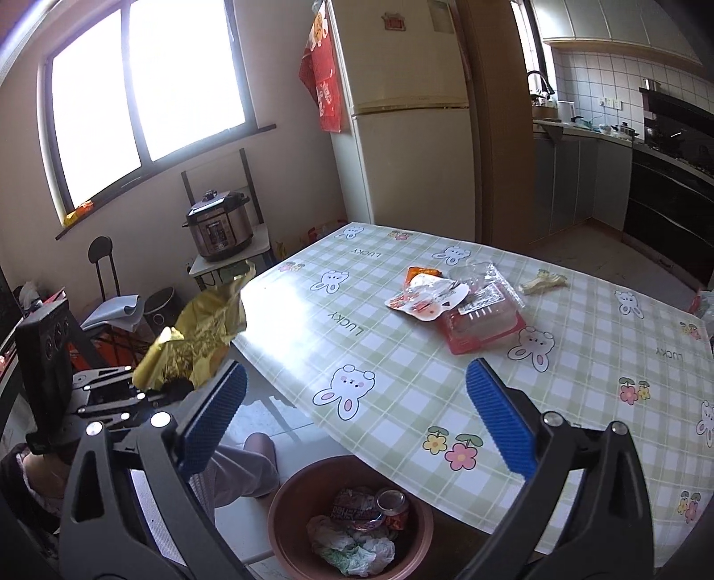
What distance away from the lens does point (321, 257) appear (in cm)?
79.1

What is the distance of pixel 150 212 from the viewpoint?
1144 millimetres

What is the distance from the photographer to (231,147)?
1177 millimetres

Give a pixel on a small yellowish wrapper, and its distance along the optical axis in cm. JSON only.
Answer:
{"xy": [542, 281], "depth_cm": 49.7}

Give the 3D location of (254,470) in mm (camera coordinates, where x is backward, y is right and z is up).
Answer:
(-579, -277, -495)

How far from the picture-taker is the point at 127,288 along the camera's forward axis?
1.259 metres

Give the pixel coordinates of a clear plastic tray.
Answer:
(482, 312)

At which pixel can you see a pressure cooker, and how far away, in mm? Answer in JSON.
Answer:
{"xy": [219, 230], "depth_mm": 1003}

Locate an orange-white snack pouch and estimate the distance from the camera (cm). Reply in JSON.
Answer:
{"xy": [424, 297], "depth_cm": 47.9}

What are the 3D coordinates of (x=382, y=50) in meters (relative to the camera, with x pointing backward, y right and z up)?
(-0.652, 0.084, 0.773)

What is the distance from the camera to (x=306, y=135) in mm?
1279

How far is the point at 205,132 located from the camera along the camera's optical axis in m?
1.202

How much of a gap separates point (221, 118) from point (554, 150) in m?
1.896

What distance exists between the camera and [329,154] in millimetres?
1377

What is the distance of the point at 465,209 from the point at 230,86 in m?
1.405

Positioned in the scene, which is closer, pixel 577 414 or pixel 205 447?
pixel 205 447

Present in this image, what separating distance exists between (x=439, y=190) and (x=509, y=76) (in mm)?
633

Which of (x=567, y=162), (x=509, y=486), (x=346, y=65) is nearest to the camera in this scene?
(x=509, y=486)

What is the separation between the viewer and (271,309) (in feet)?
2.034

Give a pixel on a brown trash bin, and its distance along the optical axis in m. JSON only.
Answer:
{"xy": [286, 504], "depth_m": 0.351}

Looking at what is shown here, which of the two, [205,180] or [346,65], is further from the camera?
[205,180]

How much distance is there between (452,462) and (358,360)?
9.14 inches

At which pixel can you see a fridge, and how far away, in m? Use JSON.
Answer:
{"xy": [402, 116], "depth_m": 0.792}
